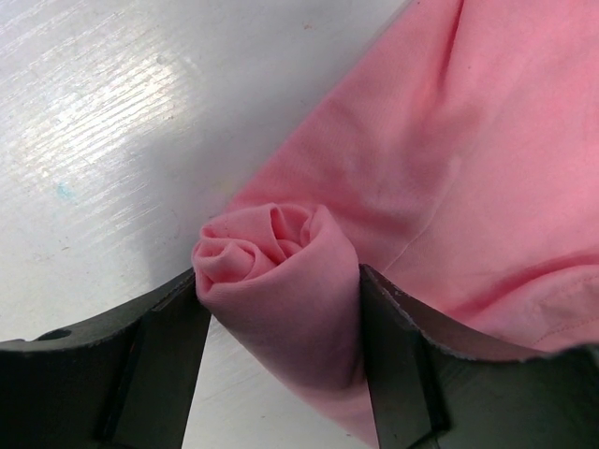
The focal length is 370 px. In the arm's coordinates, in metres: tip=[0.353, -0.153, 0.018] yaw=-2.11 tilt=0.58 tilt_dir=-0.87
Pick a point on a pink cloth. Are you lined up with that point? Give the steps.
Pink cloth: pixel (444, 170)
Where the gripper would land: (283, 270)
Offset right in the image ≈ 0.065 m
Offset up in the image ≈ 0.039 m
Image right, in the arm's axes = (cos(yaw), sin(yaw)) = (cos(-2.11), sin(-2.11)) = (-0.513, -0.858)
Image up, in the arm's axes = (-sin(yaw), cos(yaw)) = (0.858, -0.513)
Move = offset right · image right + offset up · image up = 0.065 · (-0.513, -0.858) + 0.039 · (0.858, -0.513) = (0.000, -0.076) m
Goal = tip + move = (0.353, -0.153) + (0.000, -0.076) = (0.353, -0.229) m
Length of the move = √(0.000² + (-0.076)²) = 0.076 m
Lined up (within 0.02 m)? 0.076 ≥ 0.02, so no
